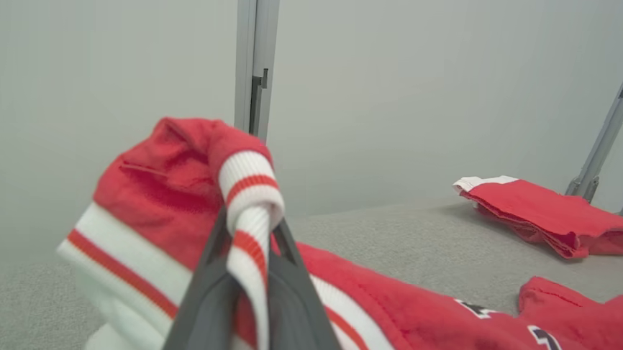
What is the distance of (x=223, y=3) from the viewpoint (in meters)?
0.534

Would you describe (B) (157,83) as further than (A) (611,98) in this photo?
No

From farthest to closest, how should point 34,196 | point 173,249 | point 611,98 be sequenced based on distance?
point 611,98 → point 34,196 → point 173,249

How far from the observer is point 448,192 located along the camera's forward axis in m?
0.943

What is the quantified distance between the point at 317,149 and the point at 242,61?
9.09 inches

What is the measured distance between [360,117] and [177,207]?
67.2cm

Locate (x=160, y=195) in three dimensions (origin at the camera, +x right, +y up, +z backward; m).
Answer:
(-0.040, -0.005, -0.088)

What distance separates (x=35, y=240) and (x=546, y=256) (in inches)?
28.67

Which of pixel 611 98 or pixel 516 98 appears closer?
pixel 516 98

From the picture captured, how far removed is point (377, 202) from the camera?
2.797 ft

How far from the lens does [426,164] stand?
0.875 metres

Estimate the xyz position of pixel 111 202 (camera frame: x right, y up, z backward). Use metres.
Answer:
(-0.052, -0.007, -0.085)

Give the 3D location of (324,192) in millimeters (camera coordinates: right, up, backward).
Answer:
(26, -40, -776)

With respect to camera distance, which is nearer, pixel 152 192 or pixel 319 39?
pixel 152 192

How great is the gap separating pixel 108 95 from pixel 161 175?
511 millimetres

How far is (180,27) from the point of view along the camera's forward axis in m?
0.517

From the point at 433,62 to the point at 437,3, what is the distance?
11.0cm

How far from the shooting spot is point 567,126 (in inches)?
41.60

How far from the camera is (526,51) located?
0.865 metres

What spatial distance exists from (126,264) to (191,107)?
52.7cm

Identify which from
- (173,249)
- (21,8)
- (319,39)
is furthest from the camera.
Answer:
(319,39)

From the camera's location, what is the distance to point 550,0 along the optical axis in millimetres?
833

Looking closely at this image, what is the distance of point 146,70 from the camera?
0.517 meters
